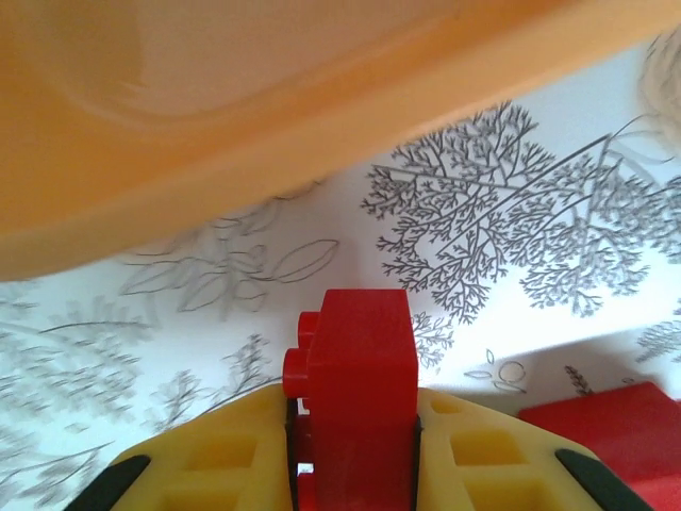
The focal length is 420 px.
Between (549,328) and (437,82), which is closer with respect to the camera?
(437,82)

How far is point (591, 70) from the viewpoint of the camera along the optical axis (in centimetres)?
9.6

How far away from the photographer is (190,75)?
0.10m

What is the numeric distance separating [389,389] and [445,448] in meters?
0.01

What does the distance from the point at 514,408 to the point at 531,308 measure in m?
0.03

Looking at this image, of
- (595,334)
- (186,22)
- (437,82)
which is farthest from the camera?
(595,334)

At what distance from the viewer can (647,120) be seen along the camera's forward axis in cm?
9.8

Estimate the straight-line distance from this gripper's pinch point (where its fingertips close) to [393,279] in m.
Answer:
0.04

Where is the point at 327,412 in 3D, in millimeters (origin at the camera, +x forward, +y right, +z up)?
(74, -3, -28)

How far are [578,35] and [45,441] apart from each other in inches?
6.96

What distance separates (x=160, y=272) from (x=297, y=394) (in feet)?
0.20

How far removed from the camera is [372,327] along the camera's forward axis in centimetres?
8.3

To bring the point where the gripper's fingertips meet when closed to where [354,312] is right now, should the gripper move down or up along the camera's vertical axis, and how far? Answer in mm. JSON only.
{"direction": "up", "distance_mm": 22}

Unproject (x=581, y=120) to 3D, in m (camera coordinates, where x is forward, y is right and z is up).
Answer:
(0.099, 0.057, 0.033)

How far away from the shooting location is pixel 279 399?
0.08m

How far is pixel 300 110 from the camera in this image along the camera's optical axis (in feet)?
0.32

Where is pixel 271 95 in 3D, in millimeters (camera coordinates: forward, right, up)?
(97, -17, 38)

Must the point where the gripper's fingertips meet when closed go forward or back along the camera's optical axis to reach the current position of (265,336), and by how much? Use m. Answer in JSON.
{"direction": "forward", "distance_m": 0.027}

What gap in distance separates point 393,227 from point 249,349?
5.5 cm

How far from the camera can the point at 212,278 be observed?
0.12m

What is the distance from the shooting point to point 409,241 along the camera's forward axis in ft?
0.36

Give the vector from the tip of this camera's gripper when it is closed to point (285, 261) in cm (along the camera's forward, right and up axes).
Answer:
(2.0, -1.8, 3.3)

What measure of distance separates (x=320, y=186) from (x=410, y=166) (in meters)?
0.02

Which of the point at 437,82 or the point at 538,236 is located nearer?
the point at 437,82

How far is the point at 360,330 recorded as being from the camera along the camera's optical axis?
82 mm

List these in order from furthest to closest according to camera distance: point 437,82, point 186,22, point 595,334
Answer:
1. point 595,334
2. point 186,22
3. point 437,82
